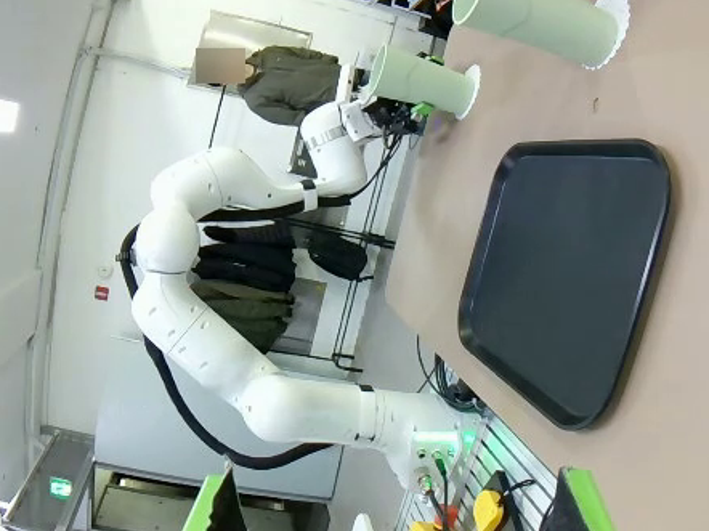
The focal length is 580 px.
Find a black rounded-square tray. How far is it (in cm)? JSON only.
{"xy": [573, 279], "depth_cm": 54.3}
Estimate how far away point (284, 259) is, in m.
4.075
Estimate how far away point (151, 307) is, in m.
0.874
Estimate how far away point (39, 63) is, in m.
2.914
